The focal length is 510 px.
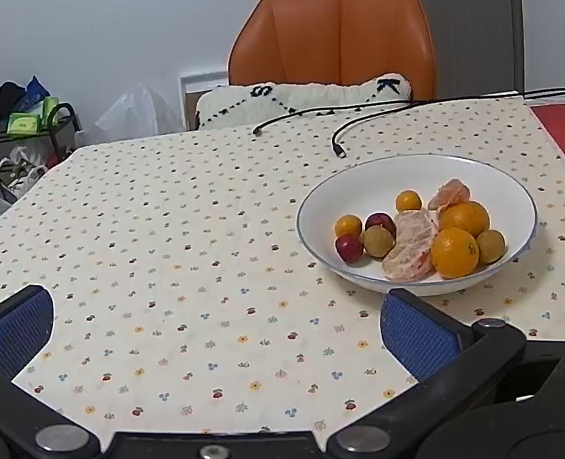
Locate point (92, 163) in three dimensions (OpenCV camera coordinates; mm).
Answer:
(-282, -96, 724)

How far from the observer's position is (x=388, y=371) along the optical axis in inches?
13.02

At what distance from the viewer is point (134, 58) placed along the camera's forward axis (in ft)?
6.271

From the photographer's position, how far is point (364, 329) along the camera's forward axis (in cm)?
36.8

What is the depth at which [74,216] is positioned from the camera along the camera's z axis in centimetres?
58.4

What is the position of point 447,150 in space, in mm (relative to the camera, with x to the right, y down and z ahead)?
(197, -89, 586)

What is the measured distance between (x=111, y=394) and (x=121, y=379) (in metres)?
0.015

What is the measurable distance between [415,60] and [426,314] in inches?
35.71

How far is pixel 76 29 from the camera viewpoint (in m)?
1.853

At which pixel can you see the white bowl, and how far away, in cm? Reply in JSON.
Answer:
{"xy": [337, 196], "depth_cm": 48.4}

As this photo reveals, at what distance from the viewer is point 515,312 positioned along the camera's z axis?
0.352 m

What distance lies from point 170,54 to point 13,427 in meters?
2.009

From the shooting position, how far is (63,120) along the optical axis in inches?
76.22

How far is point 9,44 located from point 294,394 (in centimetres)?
216.1

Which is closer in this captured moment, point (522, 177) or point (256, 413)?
point (256, 413)

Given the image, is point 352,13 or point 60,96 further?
point 60,96

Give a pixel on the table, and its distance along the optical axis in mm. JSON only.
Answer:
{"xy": [186, 264], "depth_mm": 470}

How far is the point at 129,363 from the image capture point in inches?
14.44

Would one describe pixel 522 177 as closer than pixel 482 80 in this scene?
Yes
